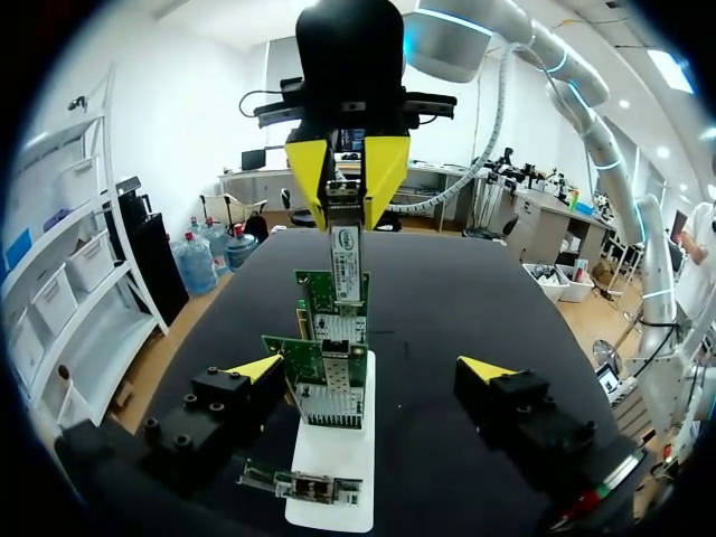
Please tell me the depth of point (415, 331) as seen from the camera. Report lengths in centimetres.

~34.4 cm

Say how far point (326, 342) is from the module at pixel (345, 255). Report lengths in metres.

~0.051 m

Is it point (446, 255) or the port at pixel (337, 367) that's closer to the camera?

The port at pixel (337, 367)

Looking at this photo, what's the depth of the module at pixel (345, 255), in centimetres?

~12.6 cm

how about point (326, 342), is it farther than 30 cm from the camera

No

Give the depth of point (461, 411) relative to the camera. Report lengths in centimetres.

~22.9 cm

